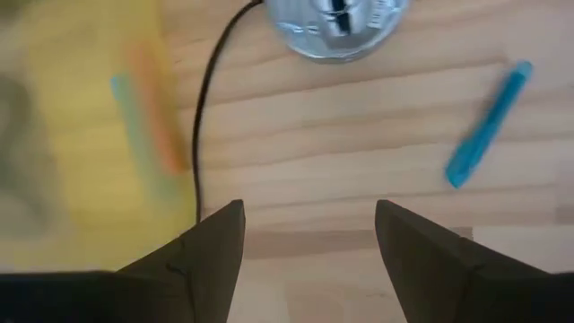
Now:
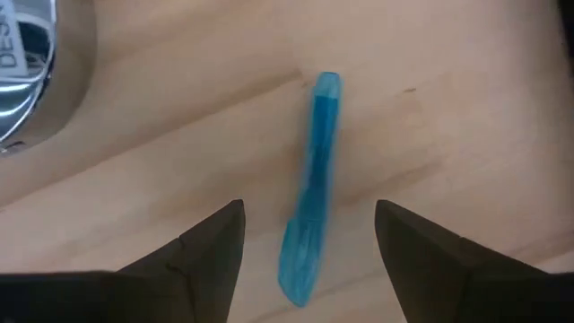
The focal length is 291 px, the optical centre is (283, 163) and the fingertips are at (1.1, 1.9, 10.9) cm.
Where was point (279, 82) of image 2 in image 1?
[486, 63]
